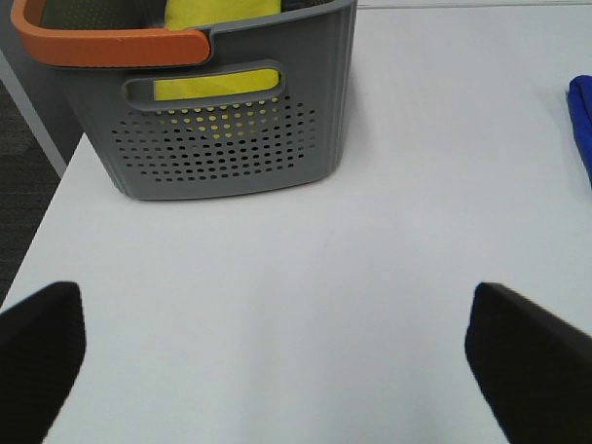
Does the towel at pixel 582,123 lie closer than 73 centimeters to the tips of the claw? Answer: Yes.
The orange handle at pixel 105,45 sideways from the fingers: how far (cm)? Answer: 10.3 centimeters to the left, roughly.
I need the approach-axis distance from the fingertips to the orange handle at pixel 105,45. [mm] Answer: 208 millimeters along the approach axis.
